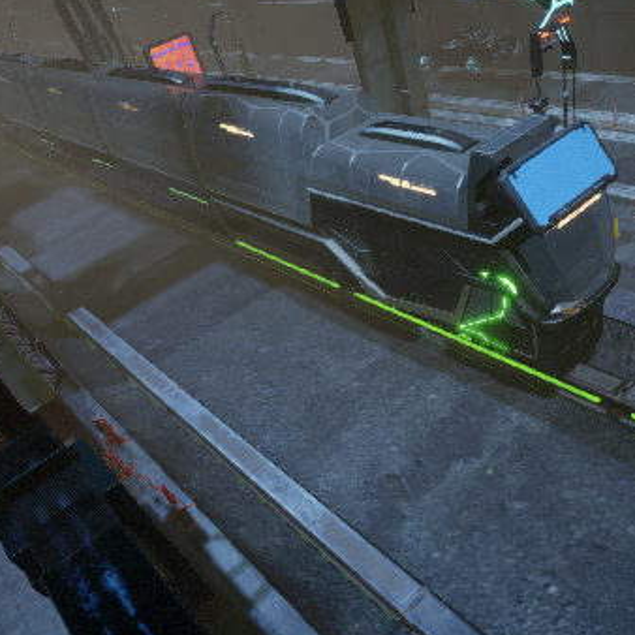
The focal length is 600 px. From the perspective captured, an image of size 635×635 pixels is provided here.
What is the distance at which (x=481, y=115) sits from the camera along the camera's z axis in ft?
89.7

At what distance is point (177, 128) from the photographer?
23.8m

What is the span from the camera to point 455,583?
10714 millimetres

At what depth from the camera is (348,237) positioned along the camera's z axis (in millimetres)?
16542

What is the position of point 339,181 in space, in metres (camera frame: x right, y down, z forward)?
(0.68, -3.36, 16.46)

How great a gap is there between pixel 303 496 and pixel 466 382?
17.7 feet

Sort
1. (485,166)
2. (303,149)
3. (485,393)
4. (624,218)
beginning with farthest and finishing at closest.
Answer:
(624,218)
(303,149)
(485,393)
(485,166)

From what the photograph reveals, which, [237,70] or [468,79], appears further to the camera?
[237,70]

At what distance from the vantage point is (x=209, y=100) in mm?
22015

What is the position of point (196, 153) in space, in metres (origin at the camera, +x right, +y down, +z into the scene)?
(-3.80, -5.20, 22.21)

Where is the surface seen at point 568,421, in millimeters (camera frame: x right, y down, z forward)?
(5858, 2405, 13152)

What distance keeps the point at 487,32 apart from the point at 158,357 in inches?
875

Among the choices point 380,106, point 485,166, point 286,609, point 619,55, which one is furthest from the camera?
point 619,55

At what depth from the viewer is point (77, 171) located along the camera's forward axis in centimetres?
3661

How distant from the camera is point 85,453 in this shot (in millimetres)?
10100

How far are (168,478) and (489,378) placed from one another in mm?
8273

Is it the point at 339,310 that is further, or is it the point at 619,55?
the point at 619,55

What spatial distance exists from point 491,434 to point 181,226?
1998 centimetres

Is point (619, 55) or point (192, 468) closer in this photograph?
point (192, 468)

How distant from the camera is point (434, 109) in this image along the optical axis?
1163 inches

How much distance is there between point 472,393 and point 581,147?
244 inches

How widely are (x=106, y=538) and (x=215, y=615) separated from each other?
3906 millimetres

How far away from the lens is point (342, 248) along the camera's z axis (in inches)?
673
